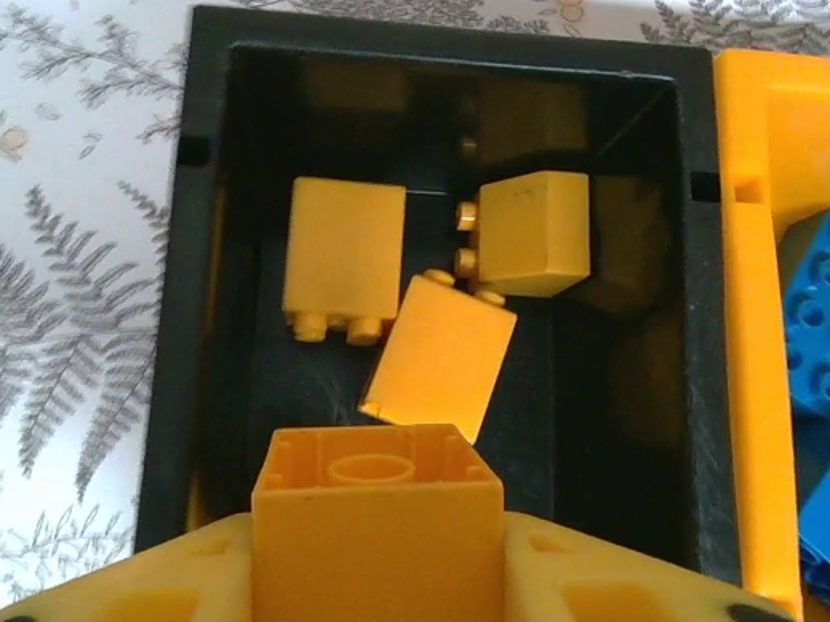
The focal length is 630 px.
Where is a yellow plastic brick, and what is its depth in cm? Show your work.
Pixel: (375, 517)
Edges: (253, 562), (504, 562)
Span in the image = 504 − 253 = 251 px
True span ≈ 3.1 cm
Distance from the camera = focal length × true span / span in the image = 630 × 3.1 / 251 = 7.8 cm
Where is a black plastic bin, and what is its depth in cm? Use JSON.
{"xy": [168, 330], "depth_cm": 12.3}
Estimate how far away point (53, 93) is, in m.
0.212
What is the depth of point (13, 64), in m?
0.212
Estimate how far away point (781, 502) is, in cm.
12.5
